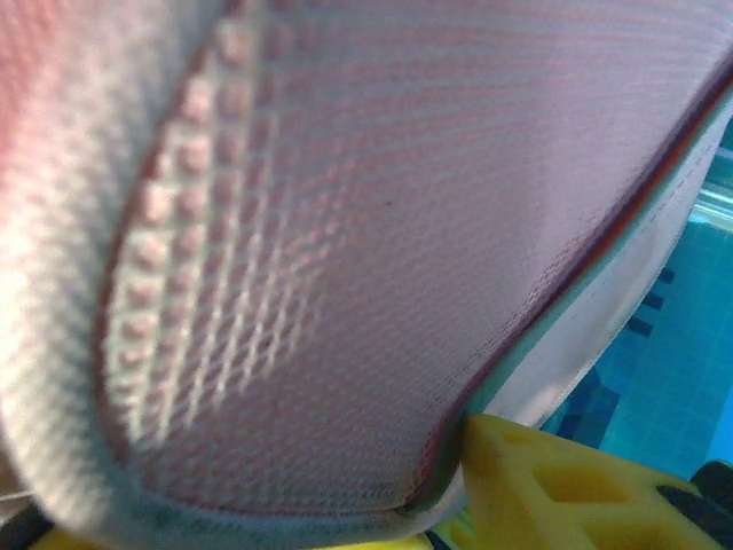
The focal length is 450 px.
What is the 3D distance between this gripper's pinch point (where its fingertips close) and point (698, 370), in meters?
0.661

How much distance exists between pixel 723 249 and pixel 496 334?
733 millimetres

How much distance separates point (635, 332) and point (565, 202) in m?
0.638

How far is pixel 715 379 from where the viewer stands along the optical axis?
57.4 cm

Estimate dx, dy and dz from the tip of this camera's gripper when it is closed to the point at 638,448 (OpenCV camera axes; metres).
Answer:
(0.345, 0.188, 0.469)

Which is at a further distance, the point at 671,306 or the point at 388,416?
the point at 671,306

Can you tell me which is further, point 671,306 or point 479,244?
point 671,306

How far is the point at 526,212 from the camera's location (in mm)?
70

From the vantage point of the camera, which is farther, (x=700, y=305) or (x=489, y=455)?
(x=700, y=305)

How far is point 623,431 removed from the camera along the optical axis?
1.876 feet

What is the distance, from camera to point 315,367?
54mm

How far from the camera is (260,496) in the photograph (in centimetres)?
5.8

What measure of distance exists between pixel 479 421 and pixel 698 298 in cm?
68.5

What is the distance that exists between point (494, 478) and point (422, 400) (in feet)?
0.050

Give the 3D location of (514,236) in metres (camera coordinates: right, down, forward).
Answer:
(0.023, -0.006, 0.070)

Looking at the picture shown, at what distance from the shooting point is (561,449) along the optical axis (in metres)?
0.073

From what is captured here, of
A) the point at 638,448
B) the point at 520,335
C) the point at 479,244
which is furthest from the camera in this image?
the point at 638,448

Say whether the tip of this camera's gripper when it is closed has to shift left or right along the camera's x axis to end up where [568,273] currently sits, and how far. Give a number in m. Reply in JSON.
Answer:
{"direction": "right", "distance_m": 0.039}

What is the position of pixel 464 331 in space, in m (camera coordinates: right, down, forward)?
(0.016, 0.009, 0.071)

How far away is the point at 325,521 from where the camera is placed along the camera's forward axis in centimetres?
6.6

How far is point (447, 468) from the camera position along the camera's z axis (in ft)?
0.280

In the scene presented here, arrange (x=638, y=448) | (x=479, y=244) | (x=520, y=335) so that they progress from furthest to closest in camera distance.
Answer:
(x=638, y=448) → (x=520, y=335) → (x=479, y=244)

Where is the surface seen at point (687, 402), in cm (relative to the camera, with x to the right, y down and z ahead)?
(41.6, 16.6, 57.0)

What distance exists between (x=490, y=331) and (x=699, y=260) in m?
0.712

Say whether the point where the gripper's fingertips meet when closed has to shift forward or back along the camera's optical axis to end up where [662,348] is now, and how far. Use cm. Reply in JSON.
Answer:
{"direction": "forward", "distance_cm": 50.4}

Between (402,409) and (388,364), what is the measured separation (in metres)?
0.011

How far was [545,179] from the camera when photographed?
2.73 inches
